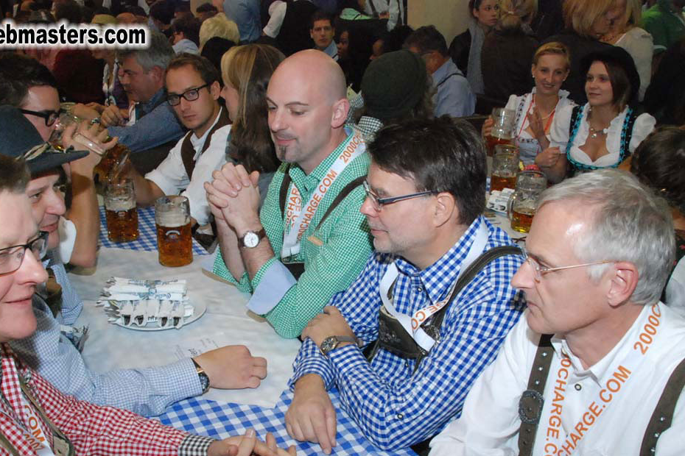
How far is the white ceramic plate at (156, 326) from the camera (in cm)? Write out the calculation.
Opposite edges: (112, 323), (205, 302)
Actual span: about 32.4 cm
Apparent span = sqrt((205 - 112)^2 + (323 - 302)^2) = 95 px
Focal length: about 650 px
Distance from the camera = focal length * actual span / apparent span = 650 * 32.4 / 95 = 221.7 cm
